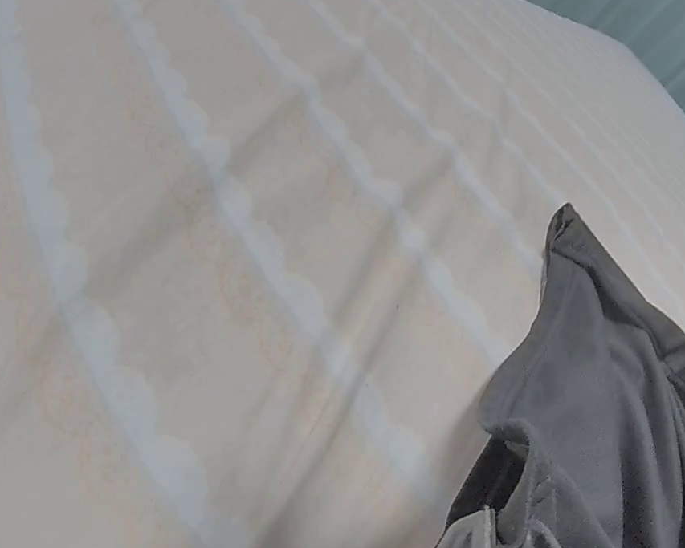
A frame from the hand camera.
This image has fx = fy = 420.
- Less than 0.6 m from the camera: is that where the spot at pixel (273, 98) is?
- Yes
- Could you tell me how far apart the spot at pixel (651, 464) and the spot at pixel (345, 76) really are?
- 0.31 m
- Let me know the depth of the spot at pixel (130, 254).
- 0.17 m
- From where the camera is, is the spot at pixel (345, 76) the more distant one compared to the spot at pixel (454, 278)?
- Yes
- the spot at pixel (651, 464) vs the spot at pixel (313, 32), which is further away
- The spot at pixel (313, 32)
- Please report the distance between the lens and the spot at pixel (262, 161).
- 0.22 m
